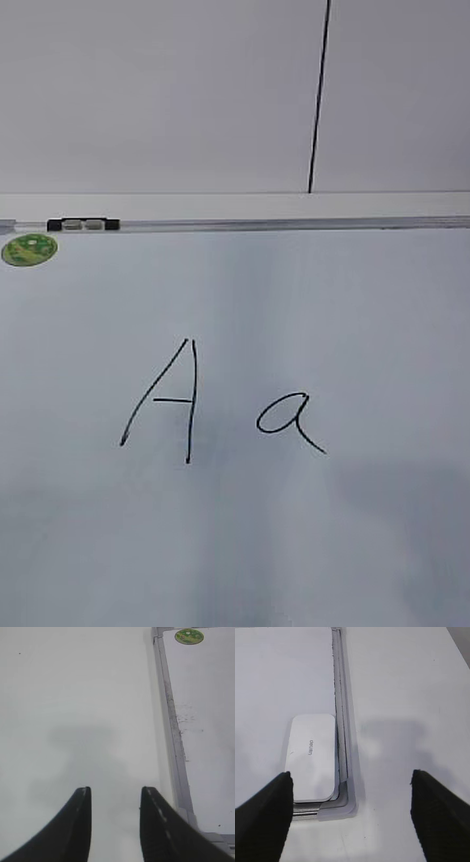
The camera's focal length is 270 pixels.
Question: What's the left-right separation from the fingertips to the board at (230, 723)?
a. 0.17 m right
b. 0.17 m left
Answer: a

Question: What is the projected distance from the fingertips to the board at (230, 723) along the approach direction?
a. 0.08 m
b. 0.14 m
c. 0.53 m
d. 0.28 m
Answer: d

